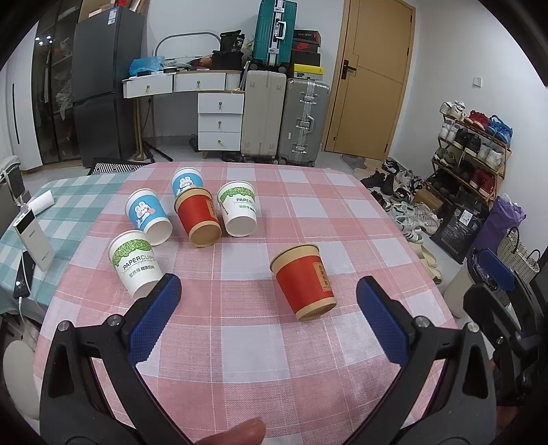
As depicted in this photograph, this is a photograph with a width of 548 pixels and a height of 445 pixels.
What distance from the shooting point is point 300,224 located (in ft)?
1.404

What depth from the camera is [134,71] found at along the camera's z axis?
1174 mm

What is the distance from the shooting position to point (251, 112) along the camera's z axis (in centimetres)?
150.4

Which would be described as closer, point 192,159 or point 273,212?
point 273,212

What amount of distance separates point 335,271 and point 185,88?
5.269ft

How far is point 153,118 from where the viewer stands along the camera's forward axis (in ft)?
5.745

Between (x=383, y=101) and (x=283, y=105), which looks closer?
(x=283, y=105)

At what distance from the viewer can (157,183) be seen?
49.3cm

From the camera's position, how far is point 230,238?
37.2 cm

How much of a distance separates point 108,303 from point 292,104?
5.504 ft

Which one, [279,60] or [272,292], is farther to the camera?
[279,60]

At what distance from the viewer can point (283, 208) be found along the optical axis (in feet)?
1.521

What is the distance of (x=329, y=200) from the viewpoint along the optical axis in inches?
20.40

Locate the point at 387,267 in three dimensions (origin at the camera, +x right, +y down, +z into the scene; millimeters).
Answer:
(227, 98, 351)

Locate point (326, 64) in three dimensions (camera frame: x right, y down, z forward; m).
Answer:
(0.598, -1.593, 1.731)

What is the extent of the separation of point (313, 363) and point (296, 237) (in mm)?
232

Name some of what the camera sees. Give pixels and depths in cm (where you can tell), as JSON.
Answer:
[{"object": "red paper cup", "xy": [303, 282], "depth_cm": 24.5}, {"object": "pink checked tablecloth", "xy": [274, 359], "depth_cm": 21.2}, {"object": "power bank", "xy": [34, 236]}, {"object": "white PAPERCUP cup", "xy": [135, 263], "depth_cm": 22.6}]

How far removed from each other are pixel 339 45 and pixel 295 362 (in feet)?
8.310
